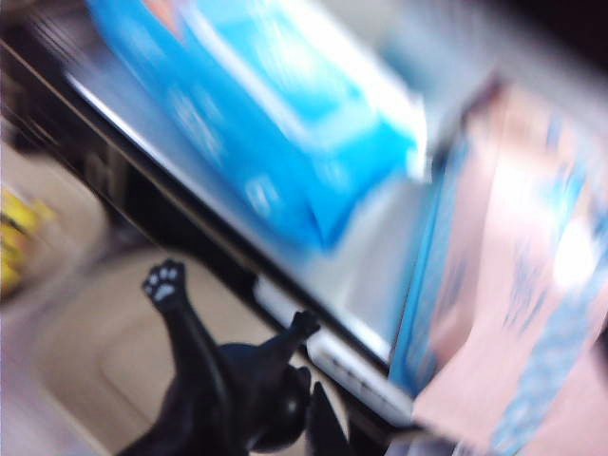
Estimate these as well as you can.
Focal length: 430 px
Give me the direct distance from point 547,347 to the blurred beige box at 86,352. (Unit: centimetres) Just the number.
26.8
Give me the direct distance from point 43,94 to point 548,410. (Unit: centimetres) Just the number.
32.2
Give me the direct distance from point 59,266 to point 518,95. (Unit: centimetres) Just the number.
33.4
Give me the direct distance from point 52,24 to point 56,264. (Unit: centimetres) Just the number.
15.5
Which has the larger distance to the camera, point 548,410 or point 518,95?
point 518,95
